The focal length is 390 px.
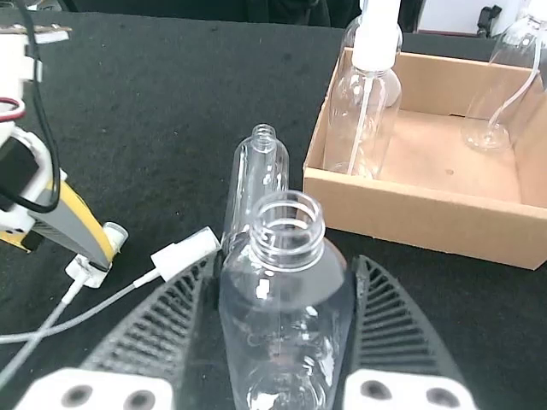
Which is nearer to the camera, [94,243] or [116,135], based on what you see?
[94,243]

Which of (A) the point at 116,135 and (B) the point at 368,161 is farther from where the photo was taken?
(A) the point at 116,135

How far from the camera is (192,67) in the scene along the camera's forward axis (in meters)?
0.40

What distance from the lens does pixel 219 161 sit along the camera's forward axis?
1.022 feet

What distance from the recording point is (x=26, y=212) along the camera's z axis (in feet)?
0.64

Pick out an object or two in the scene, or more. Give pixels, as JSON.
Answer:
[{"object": "uncapped clear bottle", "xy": [282, 291]}]

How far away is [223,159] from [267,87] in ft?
0.34

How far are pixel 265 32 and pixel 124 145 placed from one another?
21.3 centimetres

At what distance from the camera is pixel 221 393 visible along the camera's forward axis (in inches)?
8.09

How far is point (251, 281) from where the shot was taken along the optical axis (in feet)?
0.36

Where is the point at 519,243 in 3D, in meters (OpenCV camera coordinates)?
(0.148, 0.026, 0.230)

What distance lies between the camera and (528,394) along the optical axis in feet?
0.66

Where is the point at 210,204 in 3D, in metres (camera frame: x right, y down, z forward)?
(-0.044, 0.003, 0.288)

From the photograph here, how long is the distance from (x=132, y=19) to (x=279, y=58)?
0.668ft

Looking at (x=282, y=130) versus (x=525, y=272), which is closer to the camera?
(x=525, y=272)

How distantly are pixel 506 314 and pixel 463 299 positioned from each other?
0.02 m

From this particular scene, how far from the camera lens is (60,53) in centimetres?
44.0

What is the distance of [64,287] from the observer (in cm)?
25.6
